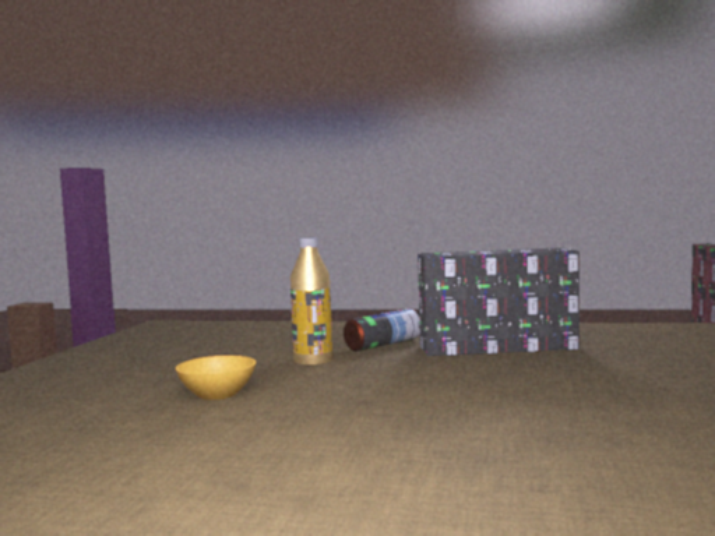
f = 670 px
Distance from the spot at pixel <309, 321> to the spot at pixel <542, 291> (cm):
36
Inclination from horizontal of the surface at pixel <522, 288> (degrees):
90
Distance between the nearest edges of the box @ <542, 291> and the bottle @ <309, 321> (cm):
14
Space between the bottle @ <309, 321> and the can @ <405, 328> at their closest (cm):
4
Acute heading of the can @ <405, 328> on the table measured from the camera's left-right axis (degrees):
39
